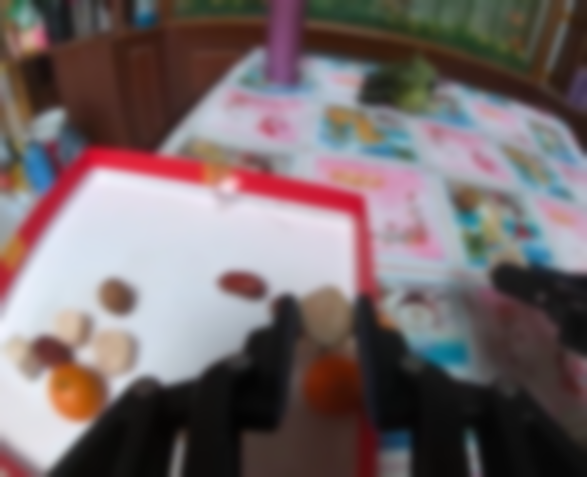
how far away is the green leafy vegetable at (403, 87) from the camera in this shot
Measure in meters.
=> 0.41 m
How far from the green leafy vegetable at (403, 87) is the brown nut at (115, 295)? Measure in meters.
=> 0.45 m
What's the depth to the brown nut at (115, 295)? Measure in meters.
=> 0.16 m
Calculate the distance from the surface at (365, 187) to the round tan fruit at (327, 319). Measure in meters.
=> 0.21 m
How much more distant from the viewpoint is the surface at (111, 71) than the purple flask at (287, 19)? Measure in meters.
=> 0.66 m
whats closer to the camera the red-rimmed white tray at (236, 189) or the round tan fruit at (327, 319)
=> the round tan fruit
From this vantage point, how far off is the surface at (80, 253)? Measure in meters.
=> 0.20 m
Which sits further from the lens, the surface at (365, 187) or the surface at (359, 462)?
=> the surface at (365, 187)
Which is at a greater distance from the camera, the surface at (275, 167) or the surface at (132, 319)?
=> the surface at (275, 167)
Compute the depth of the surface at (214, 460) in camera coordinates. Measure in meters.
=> 0.05 m
